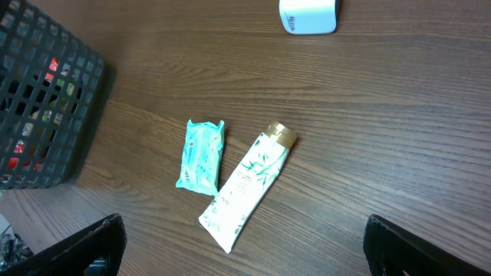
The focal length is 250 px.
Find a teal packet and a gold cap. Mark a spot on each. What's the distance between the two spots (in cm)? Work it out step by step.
Teal packet: at (203, 146), depth ≈ 43.2 cm
Gold cap: at (280, 133), depth ≈ 36.3 cm
Difference in the image plane ≈ 12.4 cm
Depth difference = 43.2 - 36.3 = 6.9 cm
Straight-line distance = √(difference in the image plane² + depth difference²) = √(12.4² + 6.9²) = 14.2 cm
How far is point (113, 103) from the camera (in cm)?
63.8
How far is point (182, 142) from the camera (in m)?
0.496
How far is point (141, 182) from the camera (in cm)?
51.7
